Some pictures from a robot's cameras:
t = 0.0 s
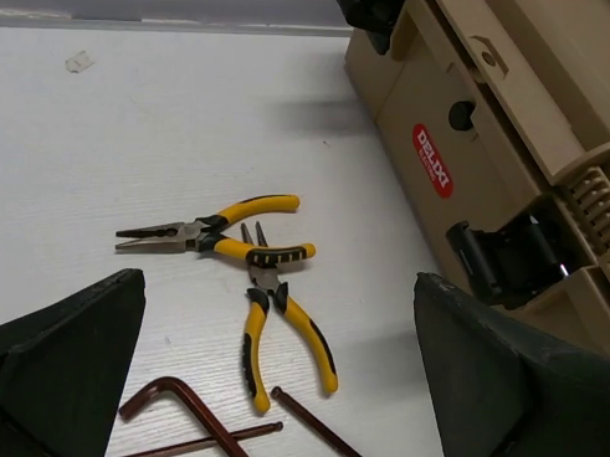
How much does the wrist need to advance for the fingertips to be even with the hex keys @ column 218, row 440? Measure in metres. 0.017 meters.
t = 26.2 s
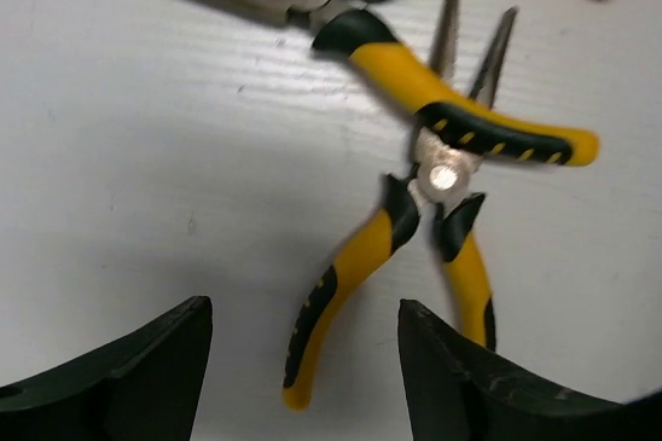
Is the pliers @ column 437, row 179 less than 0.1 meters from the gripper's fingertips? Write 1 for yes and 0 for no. 1
